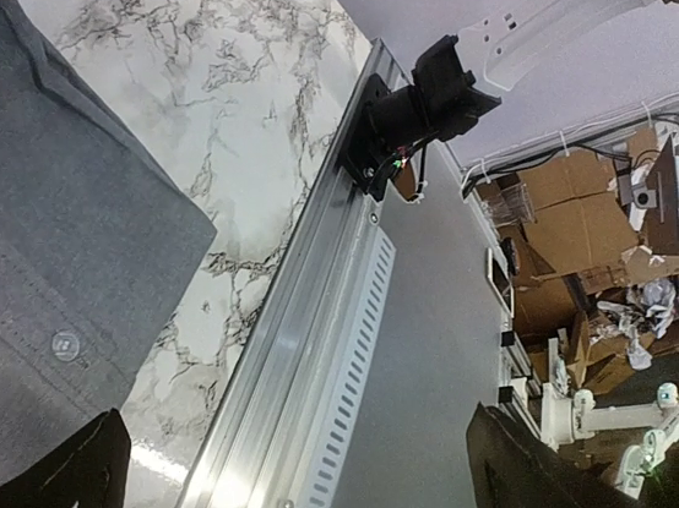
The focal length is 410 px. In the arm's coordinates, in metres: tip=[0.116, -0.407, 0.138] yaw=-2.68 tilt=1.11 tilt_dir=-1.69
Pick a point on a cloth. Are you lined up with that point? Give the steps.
Cloth: at (50, 247)
Where the gripper would land, going straight down: (104, 408)
Error right in the image: about -0.037 m
Error up in the image: about 0.073 m
Image right, in the arm's axes = (cos(yaw), sin(yaw)) = (cos(-2.68), sin(-2.68)) = (-0.895, -0.445)
Image up, in the arm's axes = (-sin(yaw), cos(yaw)) = (0.445, -0.895)
Move = error right * image right + error up * image up = -0.037 * (-0.895, -0.445) + 0.073 * (0.445, -0.895) = (0.066, -0.049) m
Goal = tip + move = (0.116, -0.407) + (0.066, -0.049) = (0.182, -0.456) m
Distance to move = sqrt(0.066^2 + (-0.049)^2) = 0.082 m
Lined up (within 0.02 m)? 0.082 >= 0.02, so no
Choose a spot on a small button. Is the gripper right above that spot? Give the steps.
Small button: at (64, 339)
Where the gripper would land, going straight down: (104, 408)
Error right in the image: about -0.024 m
Error up in the image: about 0.031 m
Image right, in the arm's axes = (cos(yaw), sin(yaw)) = (cos(-2.68), sin(-2.68)) = (-0.895, -0.445)
Image up, in the arm's axes = (-sin(yaw), cos(yaw)) = (0.445, -0.895)
Move = error right * image right + error up * image up = -0.024 * (-0.895, -0.445) + 0.031 * (0.445, -0.895) = (0.035, -0.017) m
Goal = tip + move = (0.116, -0.407) + (0.035, -0.017) = (0.151, -0.424) m
Distance to move = sqrt(0.035^2 + (-0.017)^2) = 0.039 m
Lined up (within 0.02 m)? 0.039 >= 0.02, so no
